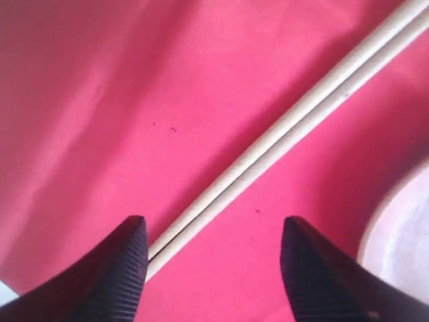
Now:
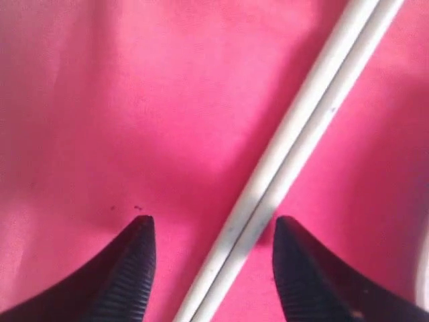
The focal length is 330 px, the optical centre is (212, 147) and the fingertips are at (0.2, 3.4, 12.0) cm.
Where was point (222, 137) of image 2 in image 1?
[255, 94]
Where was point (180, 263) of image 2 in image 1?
[194, 178]
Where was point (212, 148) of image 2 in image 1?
[245, 99]
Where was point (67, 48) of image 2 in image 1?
out of view
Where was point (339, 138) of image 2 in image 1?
[344, 118]
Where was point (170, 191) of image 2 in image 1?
[204, 123]
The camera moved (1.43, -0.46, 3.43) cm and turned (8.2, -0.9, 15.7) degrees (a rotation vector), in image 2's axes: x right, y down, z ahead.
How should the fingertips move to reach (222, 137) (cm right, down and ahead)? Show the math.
In image 1: (255, 94)
Lens distortion: small
With the camera's turn undone = (255, 94) rotated by (-8.2, 0.9, -15.7) degrees = (250, 131)
Parallax in x = 250 - 222 = 28 px
Pixels from centre = 250 - 212 = 38 px
Depth = (focal length × move right - pixels from centre × move ahead) / parallax = (330 × 1.43 - 38 × 3.43) / 28 = (471.9 - 130.34) / 28 = 341.56 / 28 = 12.2 cm
Right of the camera = (x - centre x) × depth / focal length = (222 - 212) × 12.2 / 330 = 0.4 cm
Down from the camera = (y - centre y) × depth / focal length = (137 - 147) × 12.2 / 330 = -0.4 cm
Offset = (right, down, depth) - fingertips = (0.4, -0.4, 12.2) - (0.2, 3.4, 12.0) = (0.2, -3.8, 0.2) cm
If I closed now, would that point be between the fingertips? no
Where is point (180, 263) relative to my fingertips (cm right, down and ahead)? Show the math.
In image 1: (194, 178)
Lens distortion: small
With the camera's turn undone = (194, 178) rotated by (-8.2, 0.9, -15.7) degrees = (215, 229)
Parallax in x = 215 - 180 = 35 px
Pixels from centre = 215 - 212 = 3 px
Depth = (focal length × move right - pixels from centre × move ahead) / parallax = (330 × 1.43 - 3 × 3.43) / 35 = (471.9 - 10.29) / 35 = 461.61 / 35 = 13.2 cm
Right of the camera = (x - centre x) × depth / focal length = (180 - 212) × 13.2 / 330 = -1.3 cm
Down from the camera = (y - centre y) × depth / focal length = (263 - 147) × 13.2 / 330 = 4.6 cm
Offset = (right, down, depth) - fingertips = (-1.3, 4.6, 13.2) - (0.2, 3.4, 12.0) = (-1.5, 1.2, 1.2) cm
If I closed now, would that point be between the fingertips? maybe
